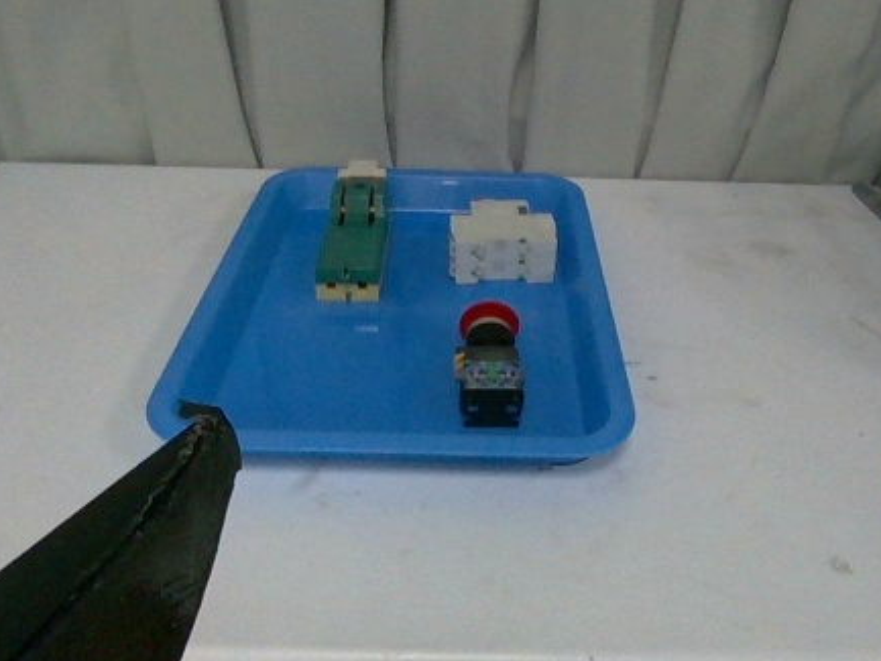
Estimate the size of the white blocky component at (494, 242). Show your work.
Physical size ~ 7.4 cm
Opposite edges: (450, 242), (556, 242)
Size in the image = 556 - 450 = 106 px
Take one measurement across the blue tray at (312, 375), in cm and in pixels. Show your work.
Physical size ~ 25.7 cm
Opposite edges: (196, 309), (611, 320)
Size in the image = sqrt((611 - 196)**2 + (320 - 309)**2) = 415 px
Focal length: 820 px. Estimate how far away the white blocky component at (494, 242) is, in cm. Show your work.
Depth = focal length * physical size / size in the image = 820 * 7.4 / 106 = 57.2 cm
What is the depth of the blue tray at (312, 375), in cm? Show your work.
Depth = focal length * physical size / size in the image = 820 * 25.7 / 415 = 50.8 cm
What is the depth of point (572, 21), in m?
0.662
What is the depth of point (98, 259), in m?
0.609
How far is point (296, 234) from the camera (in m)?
0.633
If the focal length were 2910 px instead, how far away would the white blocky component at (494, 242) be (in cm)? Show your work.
Depth = focal length * physical size / size in the image = 2910 * 7.4 / 106 = 203.2 cm
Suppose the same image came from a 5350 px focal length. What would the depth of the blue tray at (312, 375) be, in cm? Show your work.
Depth = focal length * physical size / size in the image = 5350 * 25.7 / 415 = 331.3 cm
